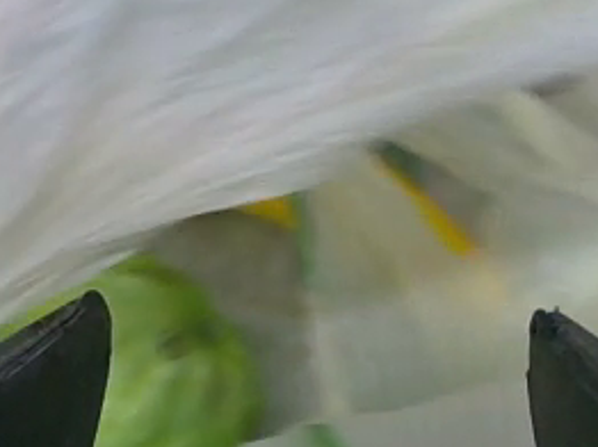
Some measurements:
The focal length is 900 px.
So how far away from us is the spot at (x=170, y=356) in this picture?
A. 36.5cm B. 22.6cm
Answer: B.
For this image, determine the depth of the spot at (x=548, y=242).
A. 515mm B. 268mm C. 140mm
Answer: B.
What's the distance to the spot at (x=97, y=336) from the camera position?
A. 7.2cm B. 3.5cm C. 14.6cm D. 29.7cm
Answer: C.
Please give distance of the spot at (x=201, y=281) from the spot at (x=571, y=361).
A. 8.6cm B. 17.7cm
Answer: B.
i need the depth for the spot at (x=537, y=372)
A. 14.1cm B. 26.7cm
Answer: A.
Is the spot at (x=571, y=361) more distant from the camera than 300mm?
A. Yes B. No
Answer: B.
